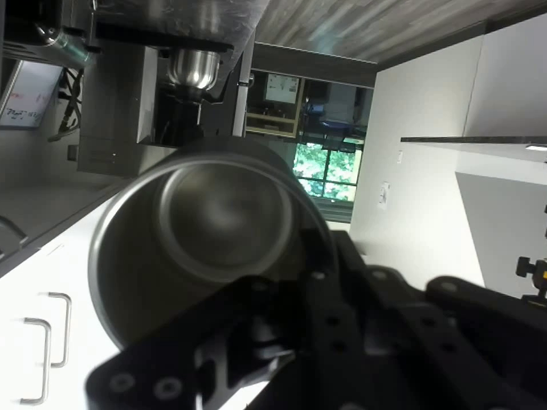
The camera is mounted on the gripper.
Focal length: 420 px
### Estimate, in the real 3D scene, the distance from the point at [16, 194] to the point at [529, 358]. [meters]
1.22 meters

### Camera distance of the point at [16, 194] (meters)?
1.07 meters

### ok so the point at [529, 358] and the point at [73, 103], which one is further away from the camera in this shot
the point at [73, 103]

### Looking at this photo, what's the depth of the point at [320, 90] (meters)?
4.98 meters

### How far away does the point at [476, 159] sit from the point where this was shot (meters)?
2.99 meters

